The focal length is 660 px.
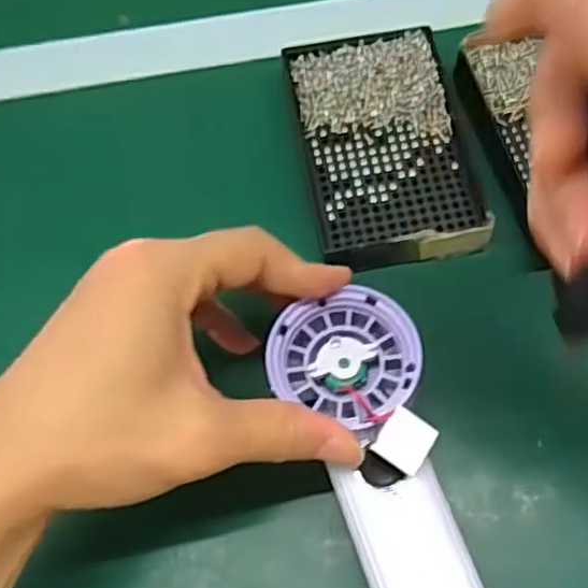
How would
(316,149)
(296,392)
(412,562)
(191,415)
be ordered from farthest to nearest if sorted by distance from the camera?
(316,149) → (296,392) → (412,562) → (191,415)

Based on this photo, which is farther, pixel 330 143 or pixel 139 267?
pixel 330 143

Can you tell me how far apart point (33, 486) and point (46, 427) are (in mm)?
18

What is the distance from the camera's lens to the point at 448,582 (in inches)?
9.56

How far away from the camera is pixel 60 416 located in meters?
0.215

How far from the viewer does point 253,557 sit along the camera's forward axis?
29.2 centimetres

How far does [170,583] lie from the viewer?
1.108ft

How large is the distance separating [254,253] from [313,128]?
14.1 cm

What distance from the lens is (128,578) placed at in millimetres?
330

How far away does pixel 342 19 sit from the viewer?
38.3 centimetres

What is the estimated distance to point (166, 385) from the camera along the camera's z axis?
22.5cm

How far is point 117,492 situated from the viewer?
22.0 centimetres

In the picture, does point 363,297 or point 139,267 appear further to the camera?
point 363,297

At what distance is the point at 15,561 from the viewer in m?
0.231

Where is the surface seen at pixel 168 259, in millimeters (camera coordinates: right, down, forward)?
(-42, -12, 233)

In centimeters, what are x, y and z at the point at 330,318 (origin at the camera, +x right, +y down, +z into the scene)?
(1.6, 1.1, 28.7)

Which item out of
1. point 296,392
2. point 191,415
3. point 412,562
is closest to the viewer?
point 191,415

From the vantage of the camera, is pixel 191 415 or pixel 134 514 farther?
pixel 134 514

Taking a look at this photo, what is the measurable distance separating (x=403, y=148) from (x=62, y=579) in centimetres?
27.7

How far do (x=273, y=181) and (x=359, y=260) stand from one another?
87mm

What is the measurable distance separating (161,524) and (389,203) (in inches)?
8.60

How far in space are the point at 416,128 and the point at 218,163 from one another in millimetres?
117

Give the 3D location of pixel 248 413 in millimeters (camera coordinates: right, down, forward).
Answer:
(-16, 43, 236)
